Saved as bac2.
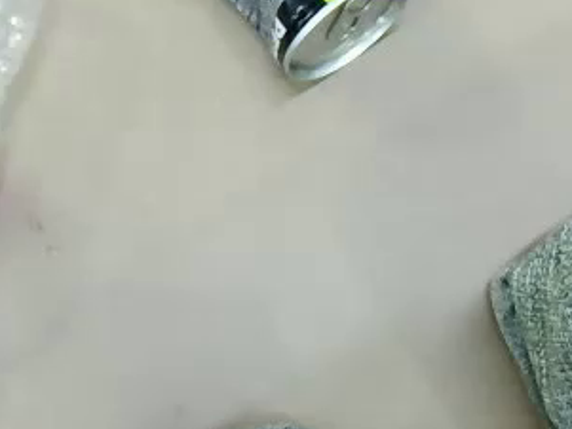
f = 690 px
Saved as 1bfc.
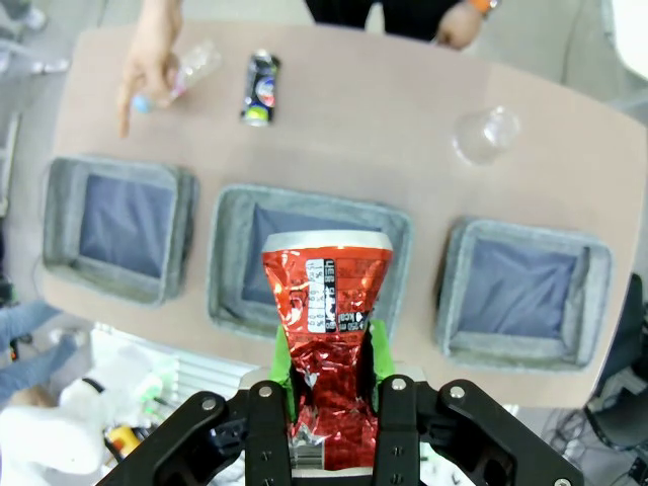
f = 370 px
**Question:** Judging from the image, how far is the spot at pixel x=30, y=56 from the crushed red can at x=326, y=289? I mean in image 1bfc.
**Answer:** Taking depth into account, the spot at pixel x=30, y=56 and the crushed red can at x=326, y=289 are 97.3 inches apart.

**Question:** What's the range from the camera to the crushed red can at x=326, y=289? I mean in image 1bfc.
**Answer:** Relative to the camera, the crushed red can at x=326, y=289 sits at a depth of 5.2 inches.

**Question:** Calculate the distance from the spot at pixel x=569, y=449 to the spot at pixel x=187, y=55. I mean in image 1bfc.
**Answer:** As the crow flies, the spot at pixel x=569, y=449 to the spot at pixel x=187, y=55 is 93.0 inches.

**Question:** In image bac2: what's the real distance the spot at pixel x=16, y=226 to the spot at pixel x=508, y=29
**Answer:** Measured point to point, the spot at pixel x=16, y=226 and the spot at pixel x=508, y=29 are 8.2 inches apart.

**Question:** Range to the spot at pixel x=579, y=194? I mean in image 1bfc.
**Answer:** The camera sees the spot at pixel x=579, y=194 at a depth of 21.4 inches.

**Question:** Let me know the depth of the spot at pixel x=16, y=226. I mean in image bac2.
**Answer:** The spot at pixel x=16, y=226 sits 10.1 inches from the camera.

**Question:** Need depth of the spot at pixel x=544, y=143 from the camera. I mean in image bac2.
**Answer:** The camera is separated from the spot at pixel x=544, y=143 by 9.7 inches.

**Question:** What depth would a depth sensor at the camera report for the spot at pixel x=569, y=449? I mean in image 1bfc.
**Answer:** The range from the camera to the spot at pixel x=569, y=449 is 59.9 inches.

